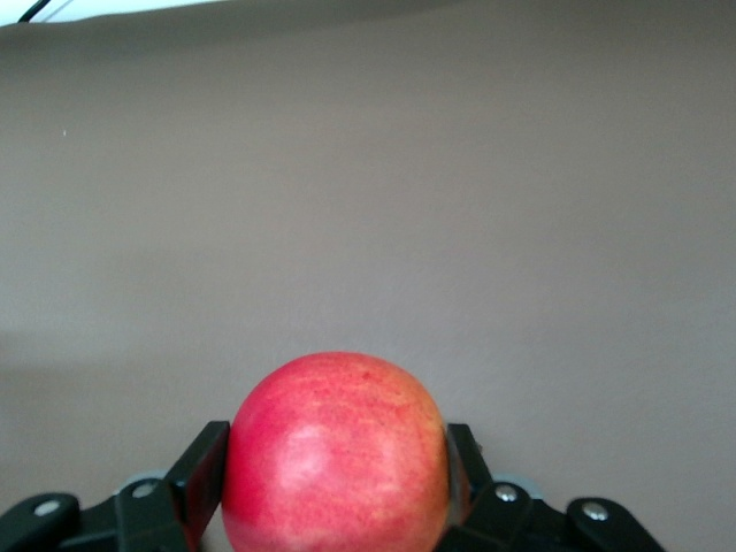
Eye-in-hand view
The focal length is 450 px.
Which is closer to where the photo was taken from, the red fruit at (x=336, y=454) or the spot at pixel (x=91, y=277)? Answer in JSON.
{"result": "red fruit at (x=336, y=454)"}
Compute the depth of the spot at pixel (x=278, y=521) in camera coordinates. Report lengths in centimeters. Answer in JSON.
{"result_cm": 12.5}
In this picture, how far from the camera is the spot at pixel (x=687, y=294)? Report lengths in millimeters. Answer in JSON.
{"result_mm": 241}
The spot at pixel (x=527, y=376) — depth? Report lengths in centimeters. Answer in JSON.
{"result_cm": 23.9}
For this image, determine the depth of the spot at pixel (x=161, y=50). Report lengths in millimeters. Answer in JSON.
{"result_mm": 408}
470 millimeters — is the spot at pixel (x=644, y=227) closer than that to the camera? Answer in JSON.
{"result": true}
